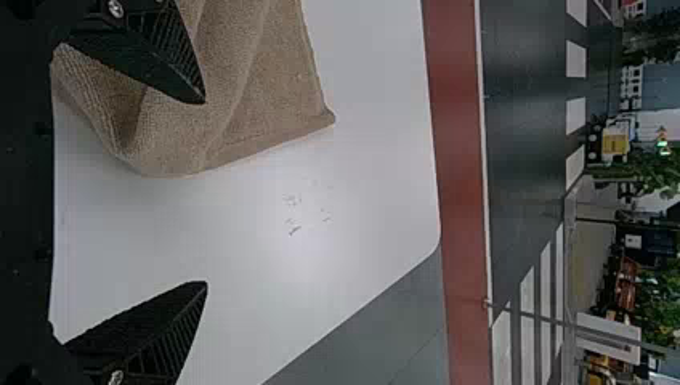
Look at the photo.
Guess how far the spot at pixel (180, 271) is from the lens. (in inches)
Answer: 11.4
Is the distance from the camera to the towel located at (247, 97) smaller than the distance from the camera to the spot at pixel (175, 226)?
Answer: no
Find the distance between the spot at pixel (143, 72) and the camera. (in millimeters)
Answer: 169
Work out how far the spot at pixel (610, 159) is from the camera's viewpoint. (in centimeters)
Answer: 727.3
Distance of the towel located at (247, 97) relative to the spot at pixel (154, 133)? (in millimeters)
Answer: 104
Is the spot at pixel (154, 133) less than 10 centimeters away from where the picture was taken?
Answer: no
